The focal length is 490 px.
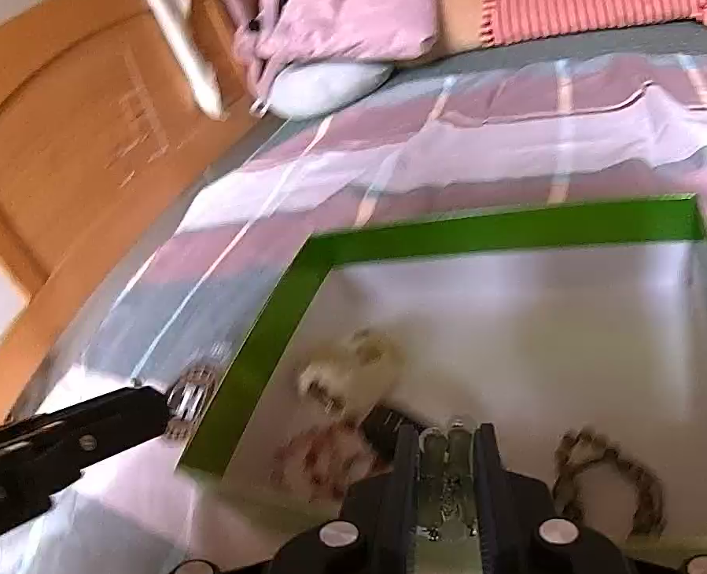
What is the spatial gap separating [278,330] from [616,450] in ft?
0.76

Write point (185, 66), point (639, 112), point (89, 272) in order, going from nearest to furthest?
point (639, 112) < point (89, 272) < point (185, 66)

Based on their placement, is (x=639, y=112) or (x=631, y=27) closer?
(x=639, y=112)

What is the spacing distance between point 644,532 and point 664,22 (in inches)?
37.62

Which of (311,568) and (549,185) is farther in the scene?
(549,185)

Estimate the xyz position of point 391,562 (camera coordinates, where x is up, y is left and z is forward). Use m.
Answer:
(-0.045, -0.005, 0.071)

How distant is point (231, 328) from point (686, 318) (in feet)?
1.28

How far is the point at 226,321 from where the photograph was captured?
0.48 metres

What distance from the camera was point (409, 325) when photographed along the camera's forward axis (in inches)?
14.15

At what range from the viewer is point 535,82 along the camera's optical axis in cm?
63.2

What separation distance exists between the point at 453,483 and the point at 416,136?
534 mm

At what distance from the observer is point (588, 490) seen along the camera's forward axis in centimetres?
21.0

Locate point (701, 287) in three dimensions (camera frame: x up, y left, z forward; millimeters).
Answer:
(3, -201, 231)

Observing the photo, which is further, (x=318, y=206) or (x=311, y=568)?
(x=318, y=206)

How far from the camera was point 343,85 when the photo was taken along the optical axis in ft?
2.79

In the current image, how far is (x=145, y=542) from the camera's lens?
31.2 cm

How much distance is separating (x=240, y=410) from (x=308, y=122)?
72.4 centimetres

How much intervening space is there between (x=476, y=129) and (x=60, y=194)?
605 millimetres

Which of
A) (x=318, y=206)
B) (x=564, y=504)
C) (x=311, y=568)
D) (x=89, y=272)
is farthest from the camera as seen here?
(x=89, y=272)

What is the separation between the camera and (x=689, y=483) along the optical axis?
18.2 centimetres

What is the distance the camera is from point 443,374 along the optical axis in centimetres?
31.2

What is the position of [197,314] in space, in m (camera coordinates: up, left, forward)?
(-0.028, 0.175, 0.519)

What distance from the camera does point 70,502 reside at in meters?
0.38
